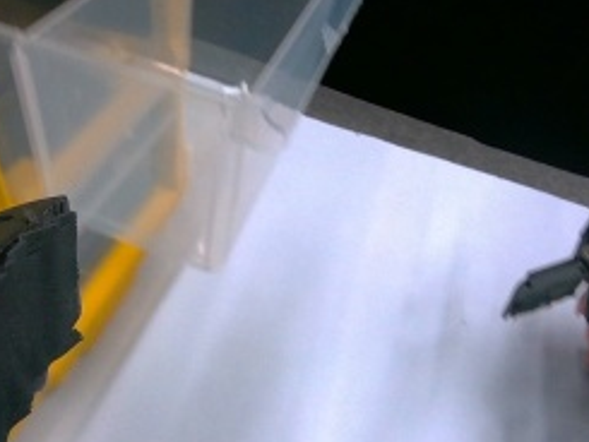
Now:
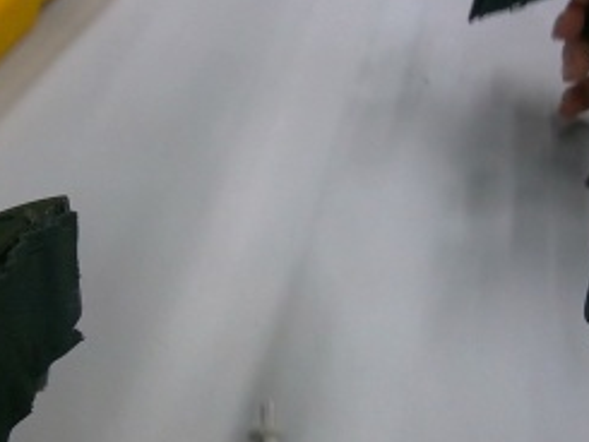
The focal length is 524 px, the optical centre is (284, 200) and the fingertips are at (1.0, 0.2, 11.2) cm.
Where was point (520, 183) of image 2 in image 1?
[550, 432]
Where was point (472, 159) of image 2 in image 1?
[505, 402]
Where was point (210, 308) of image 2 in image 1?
out of view
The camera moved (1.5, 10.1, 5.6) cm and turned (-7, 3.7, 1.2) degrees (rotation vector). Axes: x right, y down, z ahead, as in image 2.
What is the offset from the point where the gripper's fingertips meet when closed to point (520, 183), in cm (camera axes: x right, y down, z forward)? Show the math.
In image 1: (550, 432)
Lens distortion: small
Corrected for the turn = (550, 432) rotated by (7, -3.7, -1.2) degrees = (502, 349)
Shift in y = 349 − 183 = 166 px
Pixels from centre = 349 − 200 = 149 px
Depth = (focal length × move down − pixels from centre × move ahead) ÷ shift = (524 × 10.1 − 149 × 5.6) ÷ 166 = (5292.4 − 834.4) ÷ 166 = 4458 ÷ 166 = 26.9 cm
Right of the camera = (x − centre x) × depth ÷ focal length = (520 − 284) × 26.9 ÷ 524 = 12.1 cm
Down from the camera = (y − centre y) × depth ÷ focal length = (183 − 200) × 26.9 ÷ 524 = -0.9 cm
Offset = (right, down, depth) − fingertips = (12.1, -0.9, 26.9) − (1.0, 0.2, 11.2) = (11.1, -1.1, 15.7) cm
Would closing now pinch that exact spot? no
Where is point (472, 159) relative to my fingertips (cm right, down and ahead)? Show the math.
In image 1: (505, 402)
Lens distortion: small
Corrected for the turn = (505, 402) rotated by (7, -3.7, -1.2) degrees = (462, 324)
Shift in y = 324 − 159 = 165 px
Pixels from centre = 324 − 200 = 124 px
Depth = (focal length × move down − pixels from centre × move ahead) ÷ shift = (524 × 10.1 − 124 × 5.6) ÷ 165 = (5292.4 − 694.4) ÷ 165 = 4598 ÷ 165 = 27.9 cm
Right of the camera = (x − centre x) × depth ÷ focal length = (472 − 284) × 27.9 ÷ 524 = 10.0 cm
Down from the camera = (y − centre y) × depth ÷ focal length = (159 − 200) × 27.9 ÷ 524 = -2.2 cm
Offset = (right, down, depth) − fingertips = (10.0, -2.2, 27.9) − (1.0, 0.2, 11.2) = (9.0, -2.4, 16.7) cm
Would closing now pinch that exact spot? no
